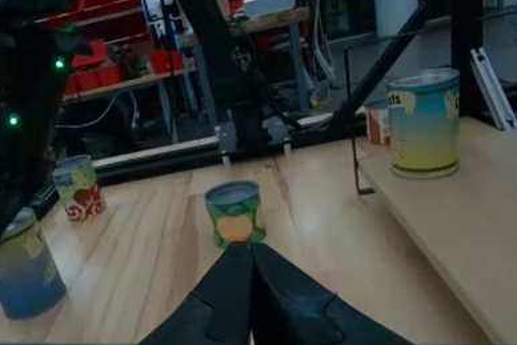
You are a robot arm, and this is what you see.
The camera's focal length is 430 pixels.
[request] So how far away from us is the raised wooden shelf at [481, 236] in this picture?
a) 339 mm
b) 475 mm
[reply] a
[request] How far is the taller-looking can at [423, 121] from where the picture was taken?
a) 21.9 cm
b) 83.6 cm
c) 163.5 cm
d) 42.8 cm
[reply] d
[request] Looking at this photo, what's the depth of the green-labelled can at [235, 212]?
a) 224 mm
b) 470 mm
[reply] b
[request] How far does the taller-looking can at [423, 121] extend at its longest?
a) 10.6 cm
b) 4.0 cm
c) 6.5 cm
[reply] a
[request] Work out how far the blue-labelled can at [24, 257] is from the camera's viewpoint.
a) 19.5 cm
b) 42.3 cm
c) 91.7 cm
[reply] b
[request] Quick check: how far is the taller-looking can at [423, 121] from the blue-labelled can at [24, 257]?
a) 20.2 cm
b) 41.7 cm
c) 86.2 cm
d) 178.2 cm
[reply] b
